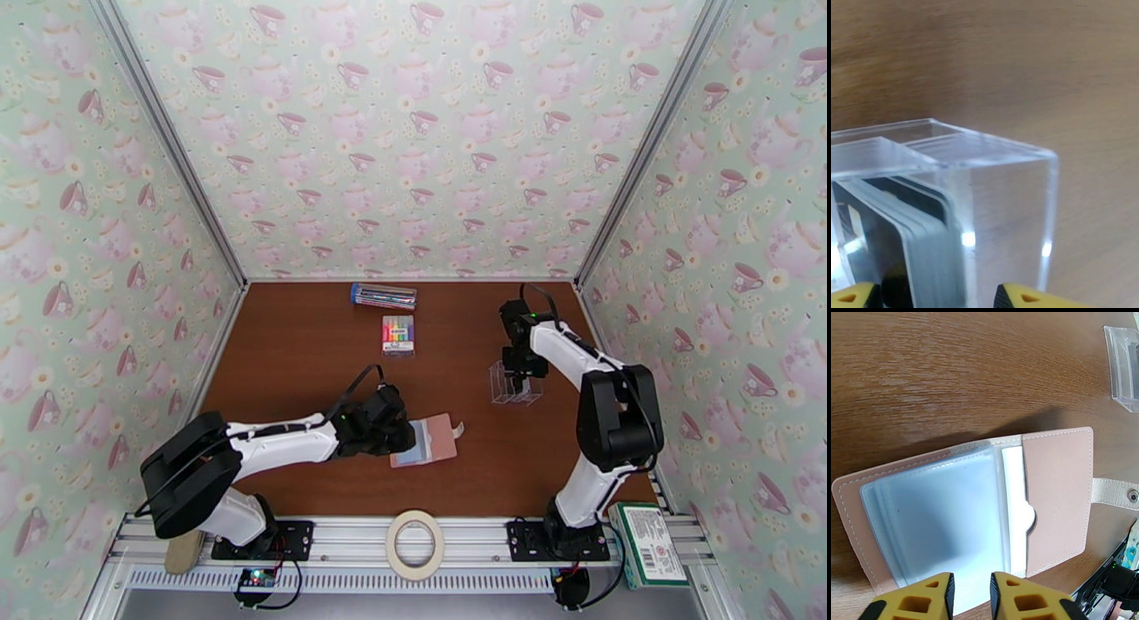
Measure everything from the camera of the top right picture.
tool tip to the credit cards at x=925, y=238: 1.1in
